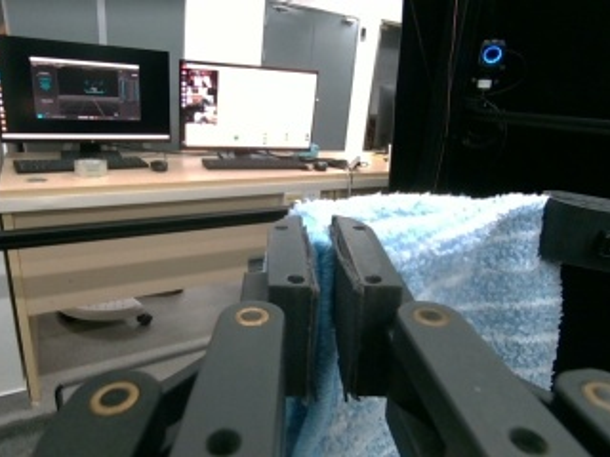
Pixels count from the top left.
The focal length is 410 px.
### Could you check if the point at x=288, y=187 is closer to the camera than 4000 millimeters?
Yes.

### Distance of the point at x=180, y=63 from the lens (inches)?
61.8

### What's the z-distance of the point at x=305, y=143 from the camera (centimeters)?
193.3

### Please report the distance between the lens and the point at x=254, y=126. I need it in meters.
1.793

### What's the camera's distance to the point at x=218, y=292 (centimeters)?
215.6

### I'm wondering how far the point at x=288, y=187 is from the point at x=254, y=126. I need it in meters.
0.386

